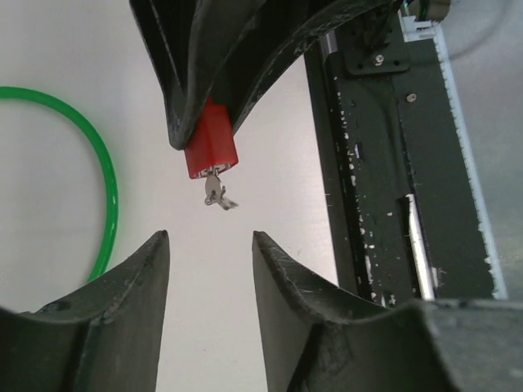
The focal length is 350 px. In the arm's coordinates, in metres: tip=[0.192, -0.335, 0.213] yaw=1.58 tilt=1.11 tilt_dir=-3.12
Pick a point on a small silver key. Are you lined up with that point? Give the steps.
Small silver key: pixel (216, 189)
Where the gripper would land if it went straight down: (216, 261)
Gap right in the picture ≈ 0.001 m
Gap up in the picture ≈ 0.029 m
Picture right, in the arm's axes = (cos(yaw), sin(yaw)) = (cos(1.58), sin(1.58)) = (-0.009, 1.000)
Picture up, in the arm's axes = (-sin(yaw), cos(yaw)) = (-1.000, -0.009)
Move = gap right × picture right + gap up × picture up = 0.001 × (-0.009, 1.000) + 0.029 × (-1.000, -0.009) = (-0.029, 0.001) m
Target = tip + move = (0.192, -0.335) + (-0.029, 0.001) = (0.163, -0.334) m
Distance to move = √((-0.029)² + 0.001²) = 0.029 m
Lined up (within 0.02 m)? 0.029 ≥ 0.02, so no
